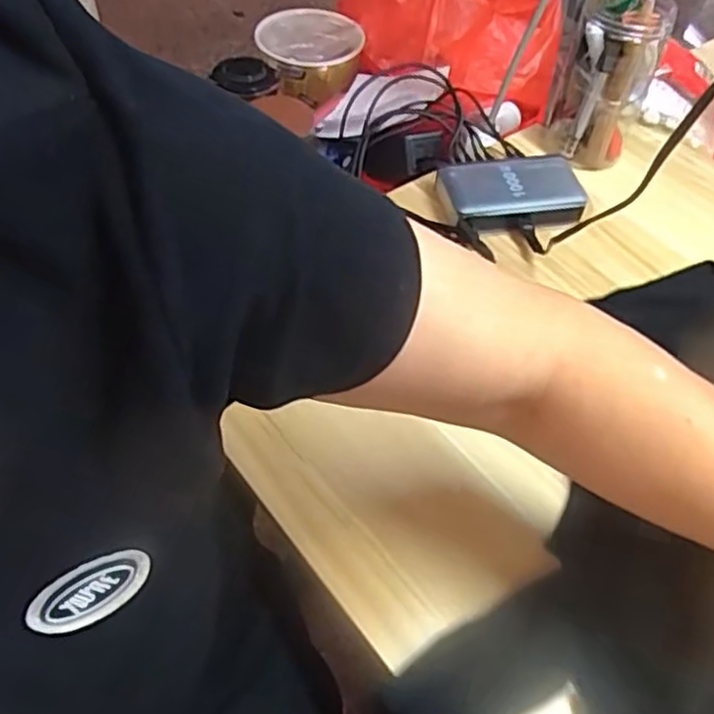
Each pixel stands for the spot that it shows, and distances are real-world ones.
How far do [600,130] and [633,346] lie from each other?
1.343 feet

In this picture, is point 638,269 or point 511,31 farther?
point 511,31

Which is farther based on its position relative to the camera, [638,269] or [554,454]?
[638,269]

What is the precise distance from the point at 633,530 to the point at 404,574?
157 mm

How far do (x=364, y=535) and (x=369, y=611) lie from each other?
0.049m

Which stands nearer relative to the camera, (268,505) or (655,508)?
(655,508)

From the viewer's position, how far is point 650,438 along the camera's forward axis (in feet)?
1.110

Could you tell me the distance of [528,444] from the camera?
382 mm

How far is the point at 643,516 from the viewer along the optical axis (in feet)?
1.194

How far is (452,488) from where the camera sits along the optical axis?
491 mm

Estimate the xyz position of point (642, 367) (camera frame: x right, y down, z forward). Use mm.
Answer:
(139, 5, 346)

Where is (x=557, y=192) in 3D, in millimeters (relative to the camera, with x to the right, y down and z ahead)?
(184, -151, 651)

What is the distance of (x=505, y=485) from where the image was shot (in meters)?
0.493

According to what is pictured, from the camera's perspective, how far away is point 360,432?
1.678ft

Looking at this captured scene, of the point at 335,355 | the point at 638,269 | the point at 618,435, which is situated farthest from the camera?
the point at 638,269

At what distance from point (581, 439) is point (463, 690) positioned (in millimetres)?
175

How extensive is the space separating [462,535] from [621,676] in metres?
0.124

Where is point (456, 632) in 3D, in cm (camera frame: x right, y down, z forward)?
(6.1, 16.9, 43.6)

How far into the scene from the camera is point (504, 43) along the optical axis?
0.908 meters

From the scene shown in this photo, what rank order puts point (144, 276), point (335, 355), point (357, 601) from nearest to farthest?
1. point (144, 276)
2. point (335, 355)
3. point (357, 601)

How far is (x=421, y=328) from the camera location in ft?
0.979

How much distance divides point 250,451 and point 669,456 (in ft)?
0.908

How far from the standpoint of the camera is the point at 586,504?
1.593ft
